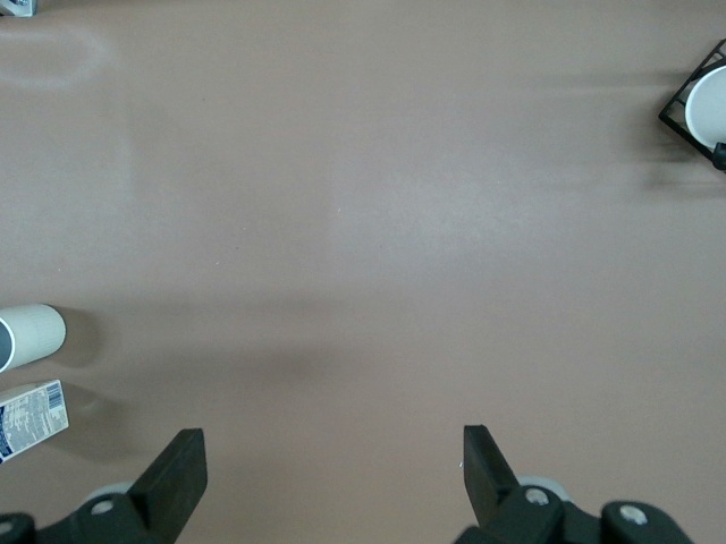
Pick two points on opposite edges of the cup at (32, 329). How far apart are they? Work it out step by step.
Real size: about 7.6 cm
Edges: (32, 305), (32, 360)
Size in pixels = 360 - 305 = 55 px
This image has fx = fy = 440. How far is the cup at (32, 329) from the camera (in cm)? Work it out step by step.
Distance from the camera = focal length * real size / size in pixels = 440 * 7.6 / 55 = 60.8 cm
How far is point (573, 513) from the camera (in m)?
0.103
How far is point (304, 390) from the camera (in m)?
0.621
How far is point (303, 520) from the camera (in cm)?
63.5
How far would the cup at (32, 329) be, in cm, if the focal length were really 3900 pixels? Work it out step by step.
Distance from the camera = focal length * real size / size in pixels = 3900 * 7.6 / 55 = 538.9 cm
